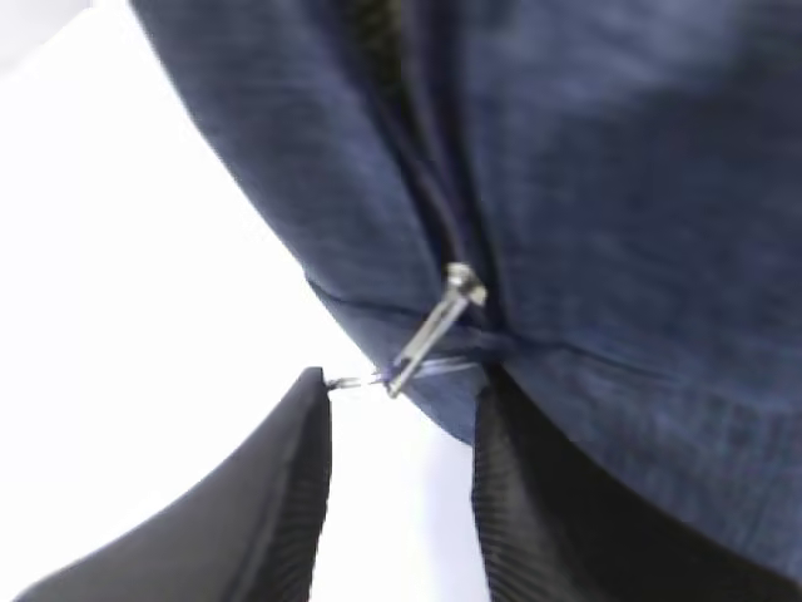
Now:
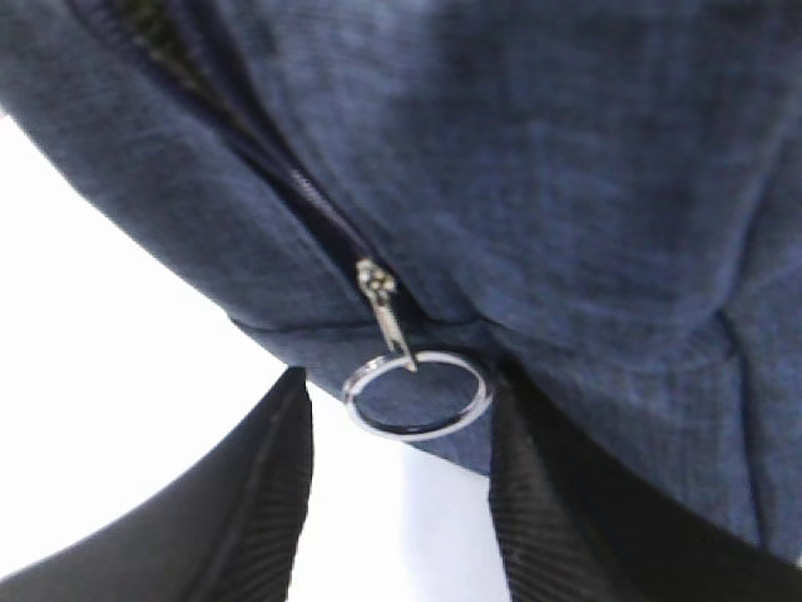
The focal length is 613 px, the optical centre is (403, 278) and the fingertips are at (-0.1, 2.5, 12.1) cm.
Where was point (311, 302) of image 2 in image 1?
[393, 285]
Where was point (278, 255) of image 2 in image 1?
[376, 231]
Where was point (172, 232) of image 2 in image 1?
[278, 186]
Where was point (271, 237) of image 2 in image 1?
[374, 212]
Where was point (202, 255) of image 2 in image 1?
[299, 214]
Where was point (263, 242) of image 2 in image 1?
[364, 215]
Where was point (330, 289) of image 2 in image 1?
[417, 277]
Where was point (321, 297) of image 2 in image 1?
[405, 283]
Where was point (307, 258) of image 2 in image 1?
[405, 242]
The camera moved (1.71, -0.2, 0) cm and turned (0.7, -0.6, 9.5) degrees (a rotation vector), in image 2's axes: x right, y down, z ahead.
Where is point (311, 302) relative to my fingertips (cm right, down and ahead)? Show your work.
In image 1: (393, 285)
Lens distortion: small
Without the rotation = (393, 285) rotated by (-0.7, 0.6, -9.5) degrees = (401, 293)
Parallax in x = 401 − 311 = 90 px
Pixels from centre = 401 − 403 = -2 px
Depth = (focal length × move right − pixels from centre × move ahead) ÷ parallax = (613 × 1.71 − (-2) × 0) ÷ 90 = (1048.23 − 0) ÷ 90 = 1048.23 ÷ 90 = 11.6 cm
Right of the camera = (x − centre x) × depth ÷ focal length = (311 − 403) × 11.6 ÷ 613 = -1.7 cm
Down from the camera = (y − centre y) × depth ÷ focal length = (302 − 278) × 11.6 ÷ 613 = 0.5 cm
From the fingertips = (right, down, depth) − fingertips = (-1.7, 0.5, 11.6) − (-0.1, 2.5, 12.1) = (-1.6, -2.0, -0.5) cm
Would closing now pinch that exact spot? no
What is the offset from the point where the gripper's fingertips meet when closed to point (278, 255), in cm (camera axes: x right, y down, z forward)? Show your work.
In image 1: (376, 231)
Lens distortion: small
Without the rotation = (376, 231) rotated by (-0.7, 0.6, -9.5) degrees = (376, 243)
Parallax in x = 376 − 278 = 98 px
Pixels from centre = 376 − 403 = -27 px
Depth = (focal length × move right − pixels from centre × move ahead) ÷ parallax = (613 × 1.71 − (-27) × 0) ÷ 98 = (1048.23 − 0) ÷ 98 = 1048.23 ÷ 98 = 10.7 cm
Right of the camera = (x − centre x) × depth ÷ focal length = (278 − 403) × 10.7 ÷ 613 = -2.2 cm
Down from the camera = (y − centre y) × depth ÷ focal length = (255 − 278) × 10.7 ÷ 613 = -0.4 cm
From the fingertips = (right, down, depth) − fingertips = (-2.2, -0.4, 10.7) − (-0.1, 2.5, 12.1) = (-2.1, -2.9, -1.4) cm
Would closing now pinch that exact spot? no
